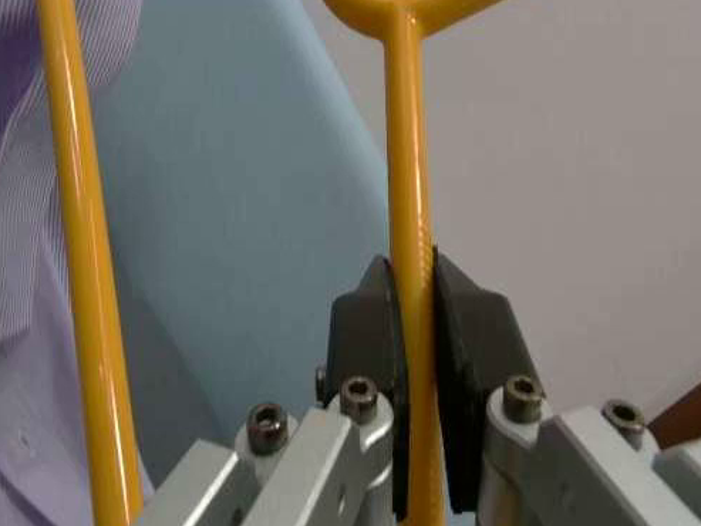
the point at (595, 198) distance from viewpoint	68 cm.
distant one of the point at (538, 144), the yellow bar at (407, 219)	The point at (538, 144).
the point at (688, 232) depth estimate	68 cm.
the point at (670, 121) depth from viewpoint	67 cm.
the point at (467, 174) depth (from camera)	70 cm.
Euclidean the yellow bar at (407, 219)–the point at (670, 121)	73 cm.
